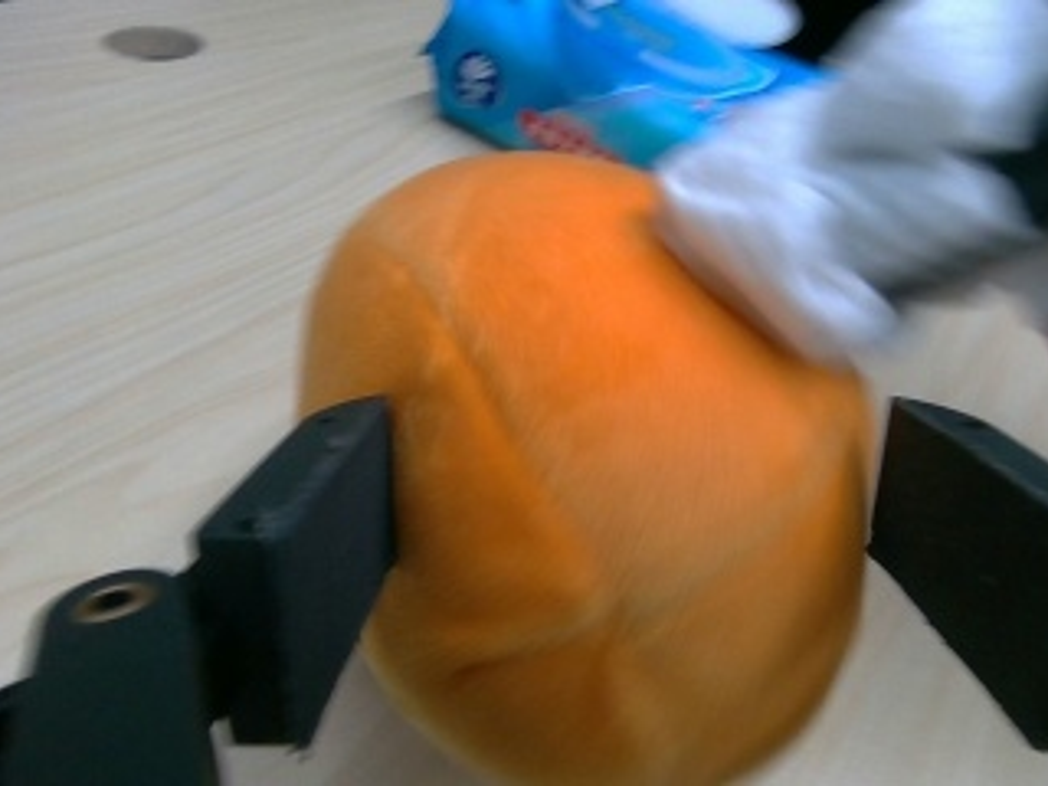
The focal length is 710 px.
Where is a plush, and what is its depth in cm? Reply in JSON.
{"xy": [610, 630], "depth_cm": 8.0}
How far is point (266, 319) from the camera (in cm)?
26.0
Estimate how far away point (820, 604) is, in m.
0.105
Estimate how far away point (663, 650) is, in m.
0.090
